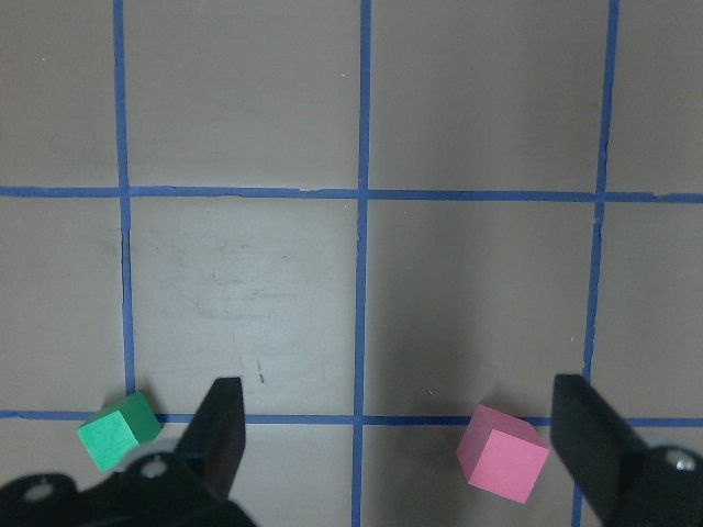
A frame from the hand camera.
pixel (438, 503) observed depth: 551 mm.
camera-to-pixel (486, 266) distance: 522 mm.
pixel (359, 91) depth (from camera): 500 mm.
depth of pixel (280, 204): 512 mm.
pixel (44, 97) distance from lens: 498 mm.
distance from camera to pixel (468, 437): 527 mm.
